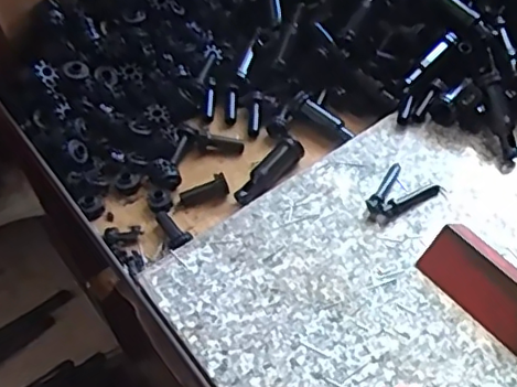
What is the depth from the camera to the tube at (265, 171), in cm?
49.2
